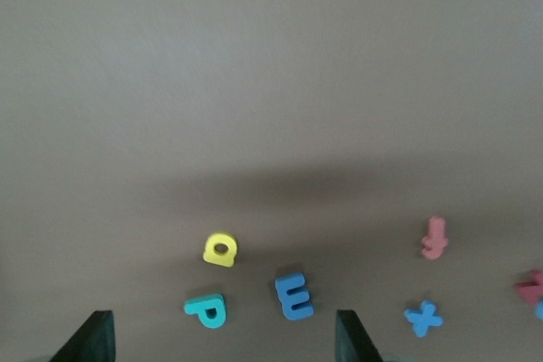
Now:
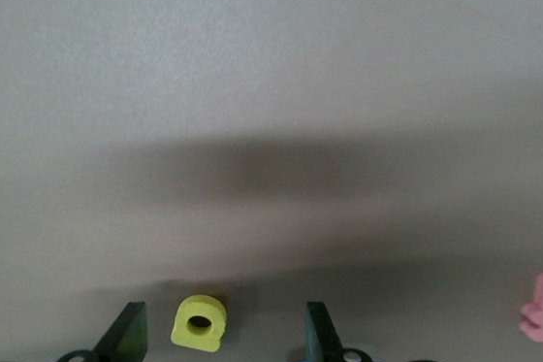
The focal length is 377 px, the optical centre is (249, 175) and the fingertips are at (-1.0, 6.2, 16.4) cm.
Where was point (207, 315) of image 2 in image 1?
[226, 243]
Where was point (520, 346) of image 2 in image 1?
[422, 265]
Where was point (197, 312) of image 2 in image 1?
[219, 241]
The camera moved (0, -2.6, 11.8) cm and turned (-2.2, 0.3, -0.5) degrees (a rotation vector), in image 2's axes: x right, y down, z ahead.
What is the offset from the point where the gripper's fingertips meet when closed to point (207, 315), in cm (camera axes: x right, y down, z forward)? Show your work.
Same point in image 1: (226, 243)
Lens distortion: small
Without the rotation = (226, 243) rotated by (2.2, -0.3, 0.5) degrees = (224, 228)
Parallax in y = 228 - 315 = -87 px
Pixels from centre = 228 - 175 = 53 px
Depth = (focal length × move down - pixels from centre × move ahead) / parallax = (377 × (-2.6) - 53 × 11.8) / (-87) = (-980.2 - 625.4) / (-87) = -1605.6 / (-87) = 18.5 cm
Right of the camera = (x - centre x) × depth / focal length = (207 - 249) × 18.5 / 377 = -2.1 cm
Down from the camera = (y - centre y) × depth / focal length = (315 - 175) × 18.5 / 377 = 6.9 cm
Offset = (right, down, depth) - fingertips = (-2.1, 6.9, 18.5) - (-1.0, 6.2, 16.4) = (-1.1, 0.7, 2.1) cm
Between the fingers? no
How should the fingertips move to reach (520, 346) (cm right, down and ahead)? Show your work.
Same point in image 1: (422, 265)
Lens distortion: small
Without the rotation = (422, 265) rotated by (2.2, -0.3, 0.5) degrees = (417, 251)
Parallax in x = 417 - 520 = -103 px
Pixels from centre = 417 - 249 = 168 px
Depth = (focal length × move right - pixels from centre × move ahead) / parallax = (377 × 0 - 168 × 11.8) / (-103) = (0 - 1982.4) / (-103) = -1982.4 / (-103) = 19.2 cm
Right of the camera ≈ 14.0 cm
Down from the camera ≈ 8.8 cm
Offset = (right, down, depth) - fingertips = (14.0, 8.8, 19.2) - (-1.0, 6.2, 16.4) = (15.0, 2.6, 2.8) cm
Between the fingers? no
